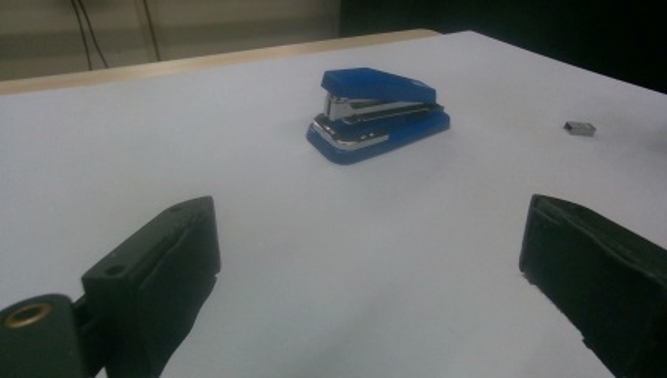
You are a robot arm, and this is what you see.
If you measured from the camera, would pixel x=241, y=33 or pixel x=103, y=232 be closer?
pixel x=103, y=232

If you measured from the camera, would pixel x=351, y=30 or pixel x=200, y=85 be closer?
pixel x=200, y=85

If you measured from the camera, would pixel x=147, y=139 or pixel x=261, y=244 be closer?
pixel x=261, y=244

